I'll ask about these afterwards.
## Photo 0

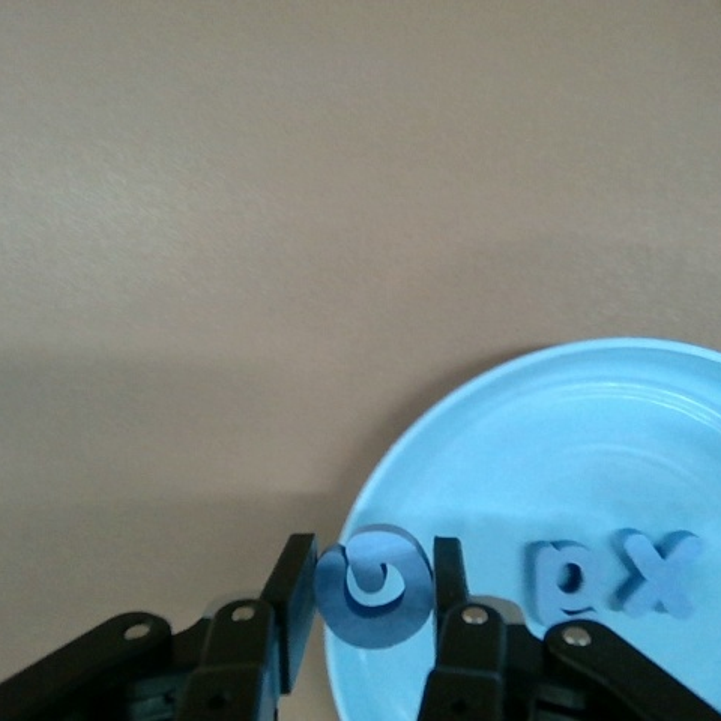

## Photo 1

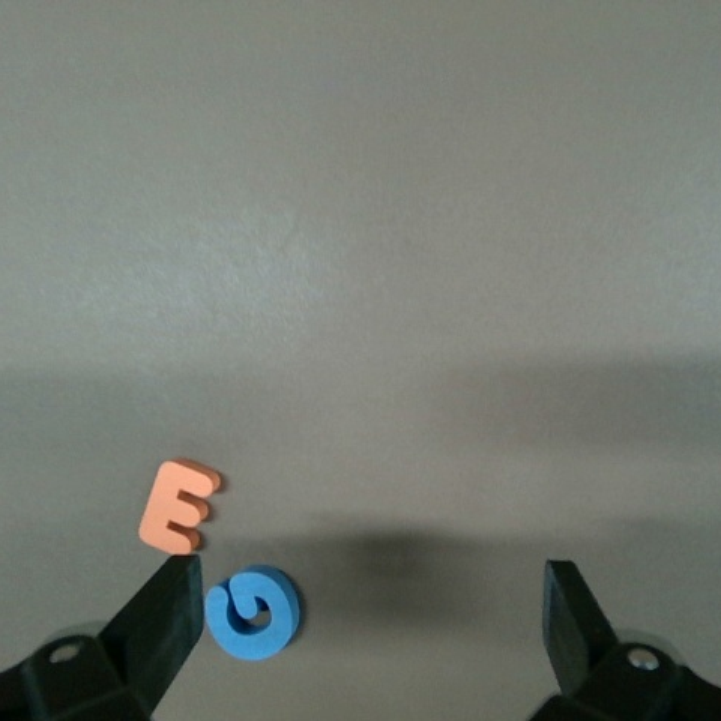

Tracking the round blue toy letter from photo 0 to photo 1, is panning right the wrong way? yes
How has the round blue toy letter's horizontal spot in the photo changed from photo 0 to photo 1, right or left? left
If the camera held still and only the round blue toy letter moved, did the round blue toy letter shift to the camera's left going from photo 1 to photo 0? no
